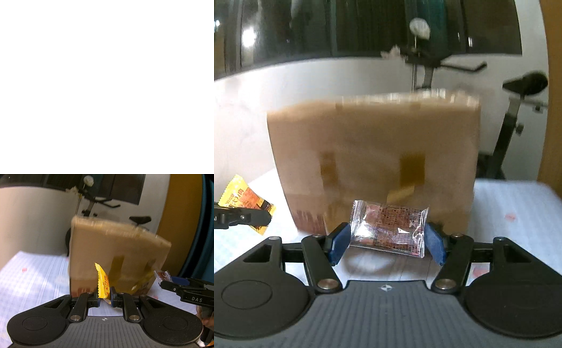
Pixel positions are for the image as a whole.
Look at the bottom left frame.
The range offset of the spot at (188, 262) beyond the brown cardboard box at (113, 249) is 34.8 cm.
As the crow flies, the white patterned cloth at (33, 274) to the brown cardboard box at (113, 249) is 32.3 cm.
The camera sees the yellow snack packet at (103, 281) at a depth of 12.0 cm.
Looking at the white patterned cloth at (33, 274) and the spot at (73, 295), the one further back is the white patterned cloth at (33, 274).
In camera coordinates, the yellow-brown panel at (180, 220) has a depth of 51.9 cm.
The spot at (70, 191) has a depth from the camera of 107.6 cm.
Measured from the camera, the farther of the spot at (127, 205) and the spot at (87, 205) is the spot at (87, 205).
